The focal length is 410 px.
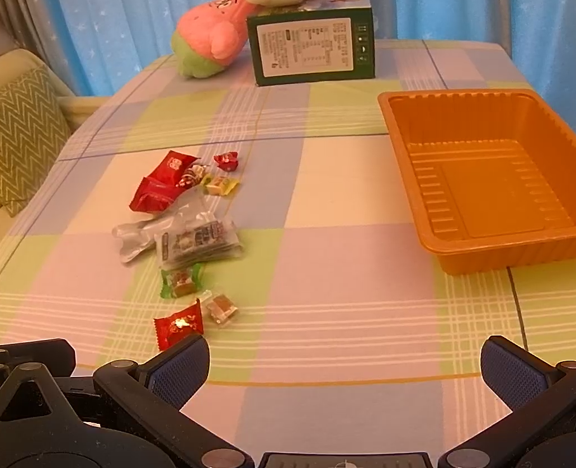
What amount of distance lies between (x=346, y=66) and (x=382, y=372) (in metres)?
0.51

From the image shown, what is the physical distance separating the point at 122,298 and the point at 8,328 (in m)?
0.15

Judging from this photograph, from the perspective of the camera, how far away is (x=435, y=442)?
0.25m

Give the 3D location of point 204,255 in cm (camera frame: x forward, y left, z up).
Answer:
(40.0, 8.1, -2.1)

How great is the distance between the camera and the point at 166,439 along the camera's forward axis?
63 mm

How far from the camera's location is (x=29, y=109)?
1.15m

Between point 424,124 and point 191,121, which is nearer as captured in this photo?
point 424,124

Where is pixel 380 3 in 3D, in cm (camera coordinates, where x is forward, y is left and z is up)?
(78.9, -18.4, 49.9)

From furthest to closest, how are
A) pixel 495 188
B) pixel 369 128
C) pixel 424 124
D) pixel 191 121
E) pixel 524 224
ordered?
1. pixel 191 121
2. pixel 369 128
3. pixel 424 124
4. pixel 495 188
5. pixel 524 224

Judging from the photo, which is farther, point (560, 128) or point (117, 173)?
point (117, 173)

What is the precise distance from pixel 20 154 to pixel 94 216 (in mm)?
923

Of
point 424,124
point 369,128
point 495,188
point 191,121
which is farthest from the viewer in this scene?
point 191,121

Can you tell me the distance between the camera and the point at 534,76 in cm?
82.6

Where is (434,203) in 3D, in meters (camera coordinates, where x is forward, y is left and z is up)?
(0.415, -0.151, 0.032)

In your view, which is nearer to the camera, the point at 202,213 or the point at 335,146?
the point at 202,213

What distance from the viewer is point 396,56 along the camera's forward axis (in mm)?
720

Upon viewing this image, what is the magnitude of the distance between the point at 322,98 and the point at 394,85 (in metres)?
0.12

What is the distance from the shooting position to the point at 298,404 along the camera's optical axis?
11.40 inches

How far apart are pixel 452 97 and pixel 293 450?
0.42m

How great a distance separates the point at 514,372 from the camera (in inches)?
3.84

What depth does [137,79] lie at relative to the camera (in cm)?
83.1

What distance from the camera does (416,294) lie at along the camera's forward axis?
13.47 inches

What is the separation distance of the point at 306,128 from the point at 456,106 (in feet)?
0.67
